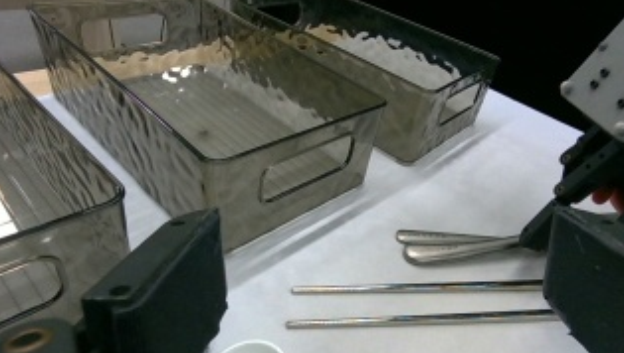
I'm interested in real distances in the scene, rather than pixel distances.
What's the as-the-crow-flies distance from pixel x=325, y=16 to pixel x=234, y=276? A rough figure will do. Reply in plain English.
=> I get 425 mm.
Compared with pixel x=40, y=6, is pixel x=292, y=328 farther from the camera? Yes or no?
=> No.
Find the distance between pixel x=325, y=16 and the camera. A rough figure will do. Reply in plain English.
=> I'd say 586 mm.
Give the depth of pixel x=315, y=254 relative to the camera. A rough figure will do. Reply in plain English.
=> Around 292 mm.
Need depth of pixel x=440, y=167 from the camera. A rough figure will do. Reply in plain English.
=> I'd estimate 399 mm.
